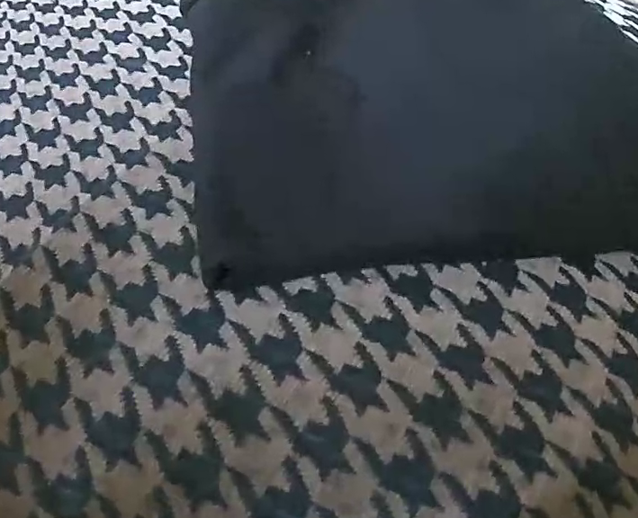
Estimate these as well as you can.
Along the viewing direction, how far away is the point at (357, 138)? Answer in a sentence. It's about 0.244 m away.
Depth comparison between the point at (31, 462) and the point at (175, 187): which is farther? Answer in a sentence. The point at (175, 187) is the more distant one.
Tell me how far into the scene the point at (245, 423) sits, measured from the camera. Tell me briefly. Roughly 0.169 m.
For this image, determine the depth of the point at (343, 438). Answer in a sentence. The depth is 0.167 m.
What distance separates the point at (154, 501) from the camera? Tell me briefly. Approximately 0.151 m.
